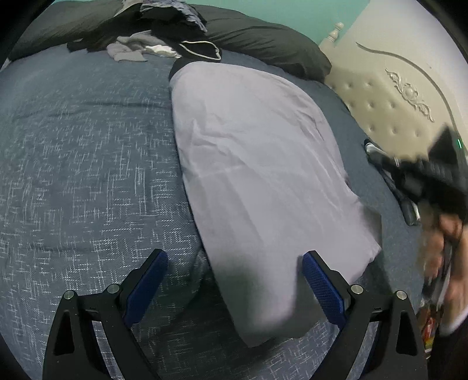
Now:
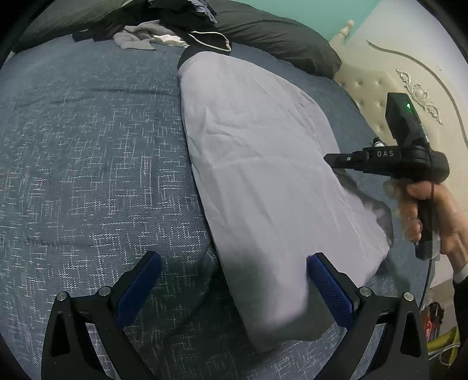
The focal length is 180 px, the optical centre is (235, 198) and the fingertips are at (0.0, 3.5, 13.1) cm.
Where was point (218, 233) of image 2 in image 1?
[207, 237]
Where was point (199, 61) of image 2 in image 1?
[190, 73]
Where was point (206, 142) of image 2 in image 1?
[193, 153]
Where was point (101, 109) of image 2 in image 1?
[97, 123]
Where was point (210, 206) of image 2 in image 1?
[199, 212]
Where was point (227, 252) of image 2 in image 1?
[217, 254]
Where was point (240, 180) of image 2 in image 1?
[224, 188]
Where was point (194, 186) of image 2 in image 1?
[185, 195]
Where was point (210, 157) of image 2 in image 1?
[197, 167]
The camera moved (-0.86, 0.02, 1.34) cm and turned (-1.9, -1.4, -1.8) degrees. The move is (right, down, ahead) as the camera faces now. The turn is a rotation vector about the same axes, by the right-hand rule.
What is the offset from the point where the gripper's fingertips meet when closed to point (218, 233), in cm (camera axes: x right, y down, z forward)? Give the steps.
In image 1: (207, 237)
Lens distortion: small
Corrected for the turn = (207, 237) rotated by (1.9, 1.4, 1.8) degrees = (211, 230)
Parallax in x = 211 − 218 = -7 px, too small to triangulate
Depth by eye ≈ 13.0 cm
Right of the camera = (x − centre x) × depth / focal length = (218 − 235) × 13.0 / 180 = -1.2 cm
Down from the camera = (y − centre y) × depth / focal length = (233 − 198) × 13.0 / 180 = 2.5 cm
Offset = (right, down, depth) − fingertips = (-1.2, 2.5, 13.0) − (0.0, 3.5, 13.1) = (-1.2, -1.0, -0.1) cm
Would the fingertips close on that exact spot? yes
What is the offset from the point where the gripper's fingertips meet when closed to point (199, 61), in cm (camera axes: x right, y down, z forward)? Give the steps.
In image 1: (190, 73)
Lens distortion: too large to triangulate
Depth by eye ≈ 18.9 cm
Right of the camera ≈ -4.9 cm
Down from the camera ≈ -18.7 cm
Offset = (right, down, depth) − fingertips = (-4.9, -18.7, 18.9) − (0.0, 3.5, 13.1) = (-4.9, -22.2, 5.8) cm
Would the fingertips close on that exact spot? no
